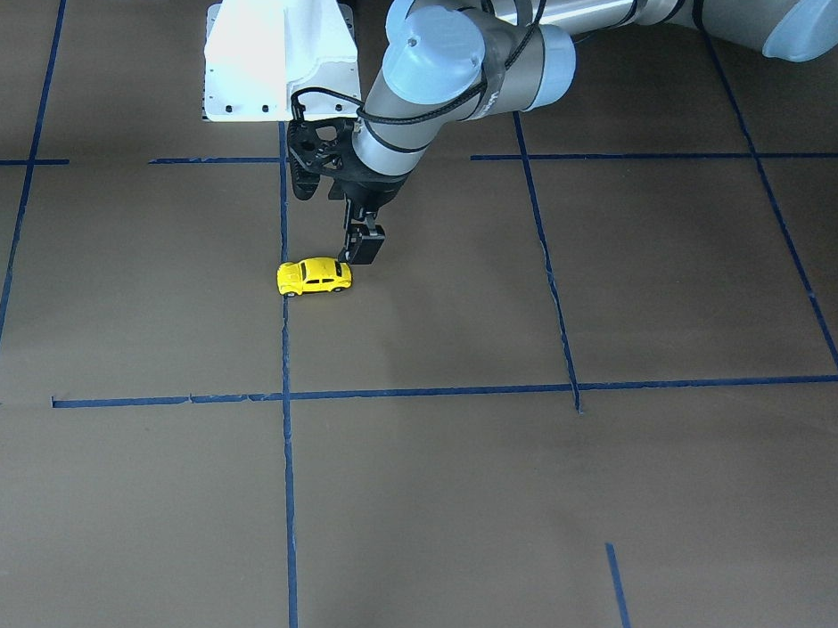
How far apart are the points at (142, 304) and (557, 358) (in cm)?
59.8
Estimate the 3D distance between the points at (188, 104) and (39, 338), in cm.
45.4
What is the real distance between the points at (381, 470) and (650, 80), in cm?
86.6
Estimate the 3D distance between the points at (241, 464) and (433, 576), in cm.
27.5
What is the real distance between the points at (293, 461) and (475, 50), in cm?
52.7
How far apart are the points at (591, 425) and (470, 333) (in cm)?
20.4
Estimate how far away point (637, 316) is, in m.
0.910
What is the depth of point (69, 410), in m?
0.815
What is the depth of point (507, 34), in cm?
55.3
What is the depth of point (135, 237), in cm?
92.5
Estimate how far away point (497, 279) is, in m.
0.922
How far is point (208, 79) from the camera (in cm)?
105.0
